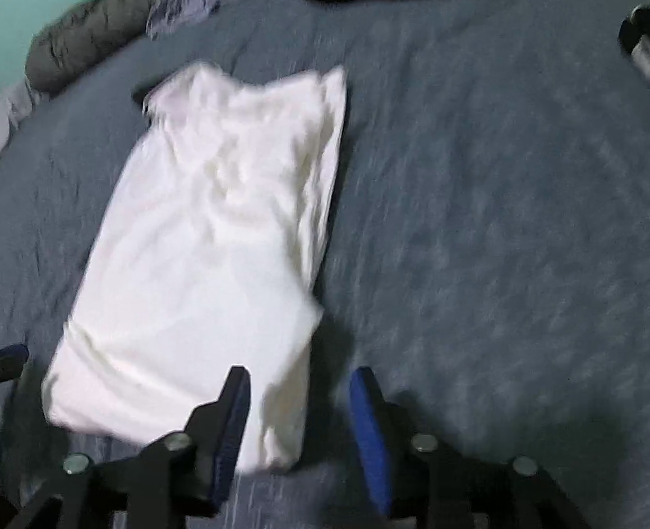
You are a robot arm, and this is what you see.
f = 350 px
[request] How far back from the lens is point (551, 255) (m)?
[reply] 0.186
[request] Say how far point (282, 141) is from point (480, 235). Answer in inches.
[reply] 6.5
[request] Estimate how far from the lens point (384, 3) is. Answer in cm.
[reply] 41.6
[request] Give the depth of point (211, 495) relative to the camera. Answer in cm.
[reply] 6.0
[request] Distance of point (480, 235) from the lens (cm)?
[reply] 20.9
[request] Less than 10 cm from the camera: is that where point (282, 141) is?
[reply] No.
